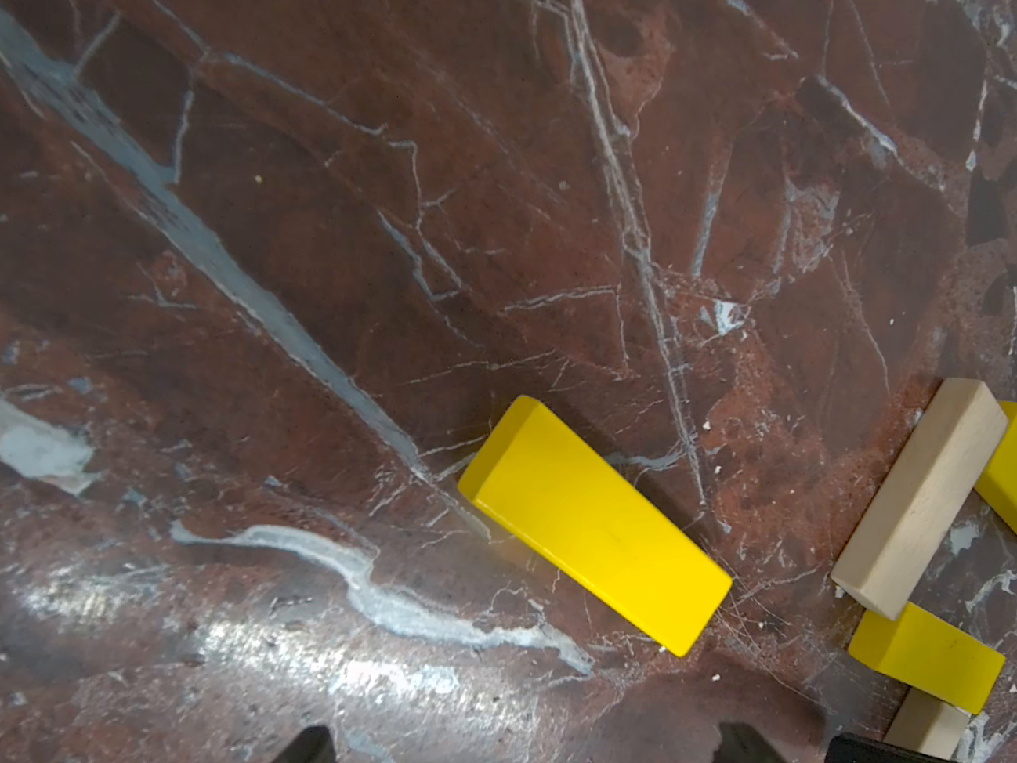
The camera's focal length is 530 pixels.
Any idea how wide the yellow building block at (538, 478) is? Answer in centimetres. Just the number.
2.9
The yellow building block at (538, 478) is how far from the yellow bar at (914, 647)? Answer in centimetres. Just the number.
19.1
